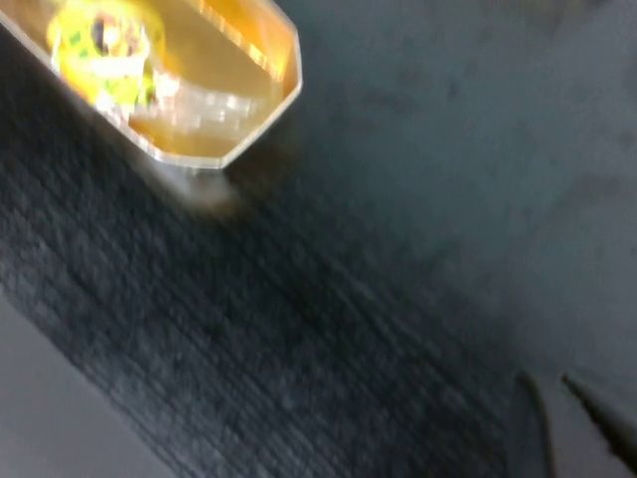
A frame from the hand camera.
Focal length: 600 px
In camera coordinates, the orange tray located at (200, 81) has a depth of 12 inches.
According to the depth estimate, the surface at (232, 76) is 13 inches from the camera.
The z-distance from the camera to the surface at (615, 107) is 14 inches.
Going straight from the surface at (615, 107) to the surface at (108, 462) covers 13 inches.
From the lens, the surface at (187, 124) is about 12 inches away.
